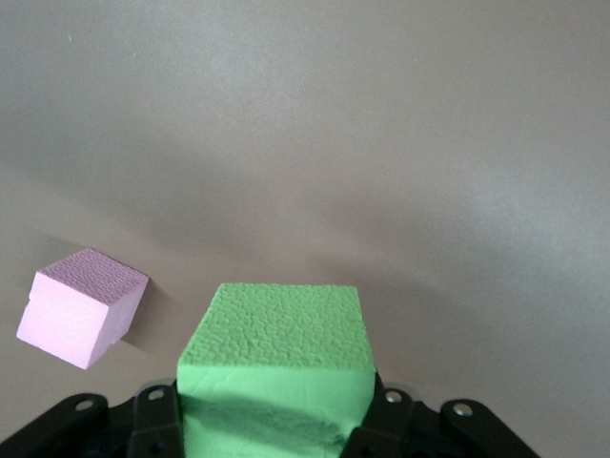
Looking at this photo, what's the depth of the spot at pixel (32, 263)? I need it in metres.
0.33 meters
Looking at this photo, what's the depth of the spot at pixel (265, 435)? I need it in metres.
0.12 meters
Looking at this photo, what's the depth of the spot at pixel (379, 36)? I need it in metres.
0.26 meters
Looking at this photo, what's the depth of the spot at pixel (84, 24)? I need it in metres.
0.28 meters
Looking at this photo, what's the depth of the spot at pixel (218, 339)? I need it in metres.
0.13 meters
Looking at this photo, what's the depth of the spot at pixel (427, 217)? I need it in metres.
0.29 meters
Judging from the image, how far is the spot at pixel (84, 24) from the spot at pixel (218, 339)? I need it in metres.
0.28 meters
